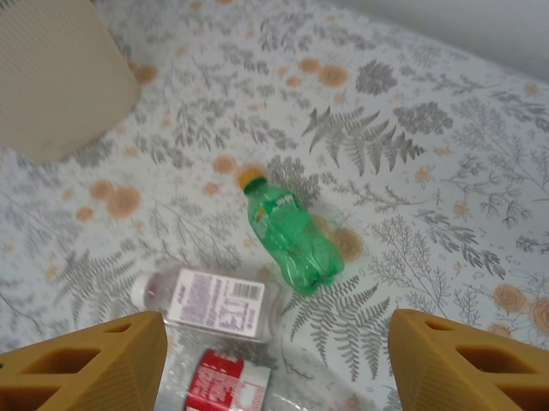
In the picture, would the green bottle at (293, 237) be moved right or left to get to the white label?
left

To line up with the red-labelled bottle at (232, 384), does the gripper go right or left?
left

To head to the red-labelled bottle at (232, 384), should the white label move down or up in the image?
down

